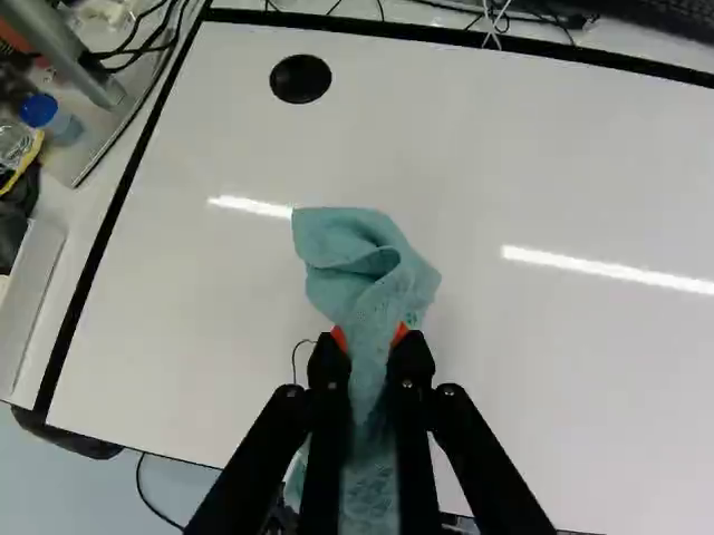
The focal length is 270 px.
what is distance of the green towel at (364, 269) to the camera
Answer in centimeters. About 16.5 cm.
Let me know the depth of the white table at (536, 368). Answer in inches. About 11.1 in.
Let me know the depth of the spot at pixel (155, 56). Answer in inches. About 15.9 in.
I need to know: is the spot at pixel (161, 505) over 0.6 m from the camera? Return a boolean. True
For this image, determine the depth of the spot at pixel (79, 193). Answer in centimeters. About 35.2 cm.
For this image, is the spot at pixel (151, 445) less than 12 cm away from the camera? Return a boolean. False
